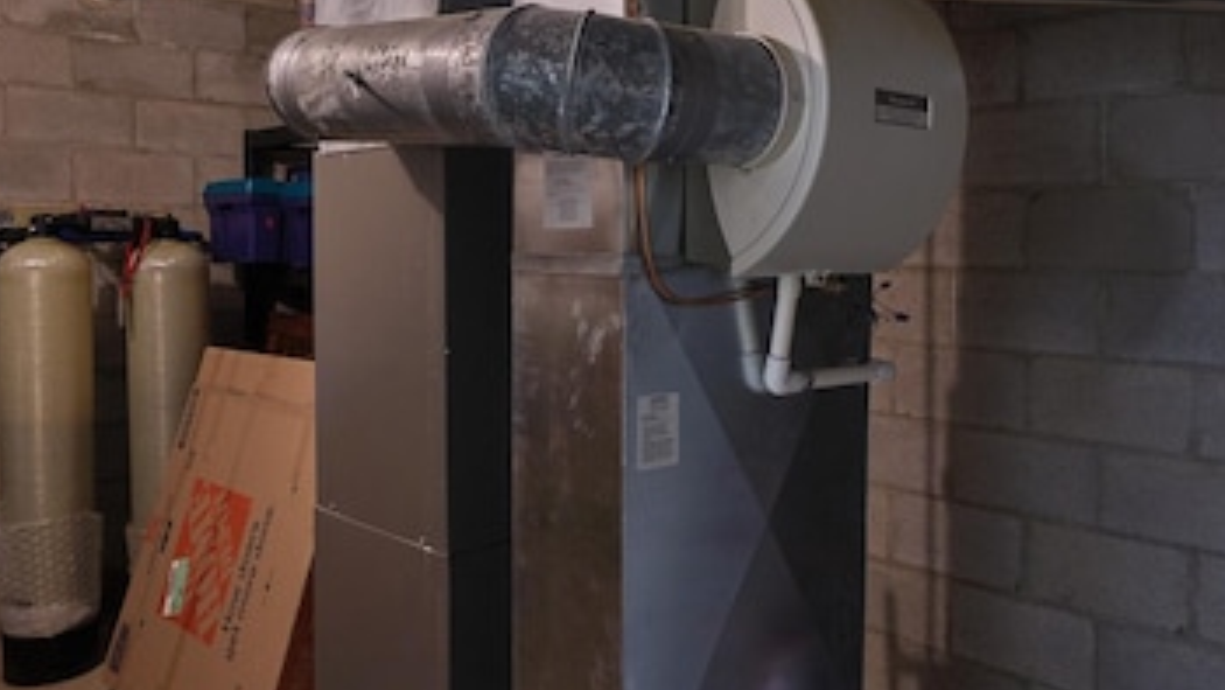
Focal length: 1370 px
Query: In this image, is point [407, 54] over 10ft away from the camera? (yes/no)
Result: No
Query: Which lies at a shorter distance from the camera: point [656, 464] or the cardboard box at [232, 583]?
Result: point [656, 464]
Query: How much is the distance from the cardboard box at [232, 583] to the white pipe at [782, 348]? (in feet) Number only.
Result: 5.3
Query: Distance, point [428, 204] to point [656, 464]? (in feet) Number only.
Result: 1.5
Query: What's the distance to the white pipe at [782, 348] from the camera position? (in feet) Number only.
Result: 5.2
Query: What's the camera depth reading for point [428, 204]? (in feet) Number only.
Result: 5.5
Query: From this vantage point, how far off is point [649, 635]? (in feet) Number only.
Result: 5.1
